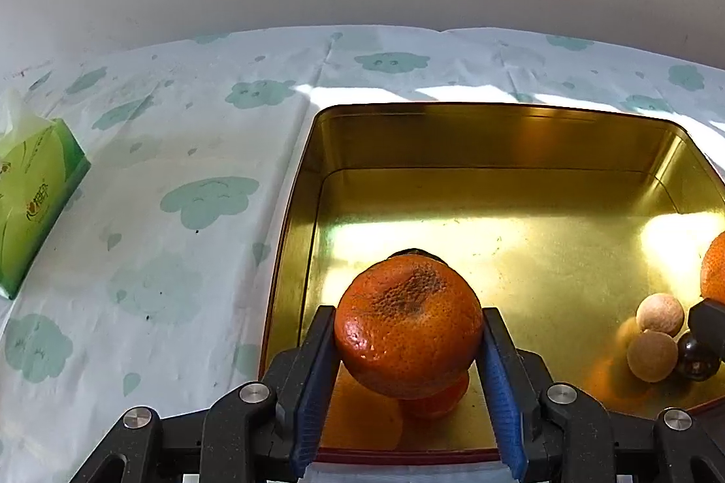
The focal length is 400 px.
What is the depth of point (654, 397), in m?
0.150
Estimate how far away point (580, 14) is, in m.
0.492
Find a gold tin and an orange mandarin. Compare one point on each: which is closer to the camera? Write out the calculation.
Gold tin: pixel (496, 136), depth ≈ 23.6 cm
Orange mandarin: pixel (408, 332), depth ≈ 9.7 cm
Compare the depths: 9.7 < 23.6
Answer: orange mandarin
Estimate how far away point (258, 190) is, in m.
0.239
